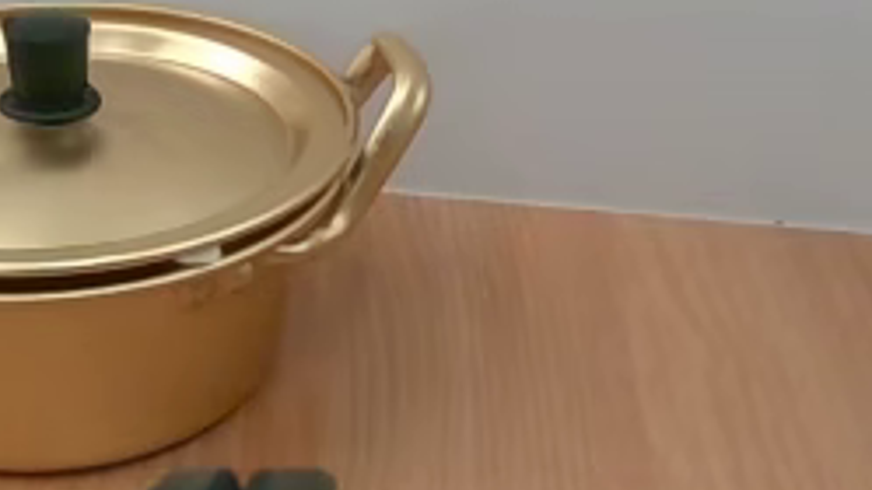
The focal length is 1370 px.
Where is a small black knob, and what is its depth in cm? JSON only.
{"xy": [47, 43], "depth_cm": 35.2}
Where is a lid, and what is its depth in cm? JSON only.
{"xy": [96, 134], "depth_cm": 36.2}
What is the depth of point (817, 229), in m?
0.503
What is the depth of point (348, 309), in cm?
43.4
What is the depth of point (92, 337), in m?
0.318
